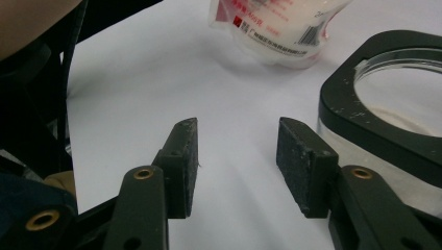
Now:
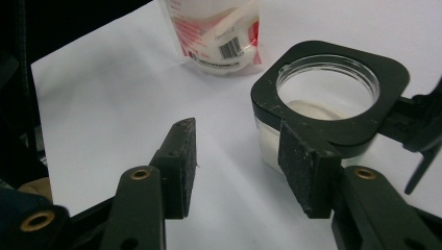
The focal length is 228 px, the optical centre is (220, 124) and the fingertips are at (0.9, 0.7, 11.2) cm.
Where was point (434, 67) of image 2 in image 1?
out of view
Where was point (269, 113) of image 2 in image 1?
[348, 121]
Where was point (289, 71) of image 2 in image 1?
[367, 68]
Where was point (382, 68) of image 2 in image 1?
out of view
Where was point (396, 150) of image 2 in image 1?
out of view
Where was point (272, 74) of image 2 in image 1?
[347, 71]
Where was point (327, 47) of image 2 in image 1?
[421, 38]
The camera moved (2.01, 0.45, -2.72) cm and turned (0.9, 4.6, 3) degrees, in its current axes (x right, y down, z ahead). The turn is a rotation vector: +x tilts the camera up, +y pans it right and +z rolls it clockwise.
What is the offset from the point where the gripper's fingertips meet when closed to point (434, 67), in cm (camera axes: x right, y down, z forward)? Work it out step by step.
In image 1: out of view, so can't triangulate
Depth by eye ~ 22.3 cm
Right of the camera ~ 21.1 cm
Down from the camera ~ -5.7 cm
From the fingertips = (right, down, depth) - fingertips = (21.1, -5.7, 22.3) - (0.9, 0.7, 11.2) = (20.2, -6.4, 11.1) cm
Is that point where the fingertips would close? no
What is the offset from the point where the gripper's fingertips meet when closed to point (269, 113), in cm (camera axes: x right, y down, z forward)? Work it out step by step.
In image 1: (348, 121)
Lens distortion: small
With the camera's turn undone = (348, 121) rotated by (-0.9, -4.6, -3) degrees = (325, 119)
Shift in x = 325 - 269 = 56 px
Pixels from centre = 325 - 220 = 105 px
Depth = (focal length * move right - pixels from centre * move ahead) / shift = (228 * 2.01 - 105 * (-2.72)) / 56 = (458.28 - (-285.6)) / 56 = 743.88 / 56 = 13.3 cm
Right of the camera = (x - centre x) * depth / focal length = (269 - 220) * 13.3 / 228 = 2.9 cm
Down from the camera = (y - centre y) * depth / focal length = (113 - 124) * 13.3 / 228 = -0.6 cm
From the fingertips = (right, down, depth) - fingertips = (2.9, -0.6, 13.3) - (0.9, 0.7, 11.2) = (2.0, -1.3, 2.1) cm
Is that point where the fingertips would close? no
